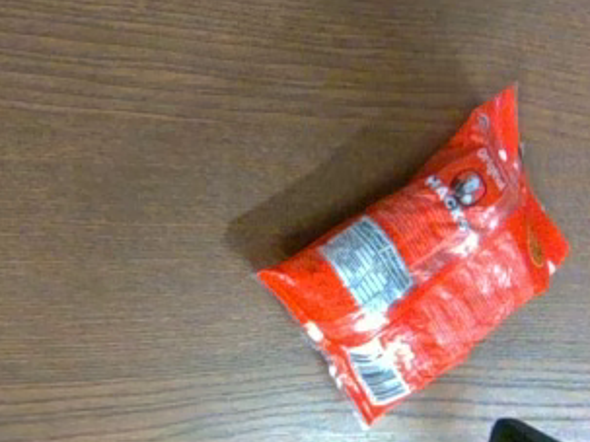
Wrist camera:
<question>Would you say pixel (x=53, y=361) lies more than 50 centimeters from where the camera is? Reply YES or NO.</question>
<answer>NO</answer>
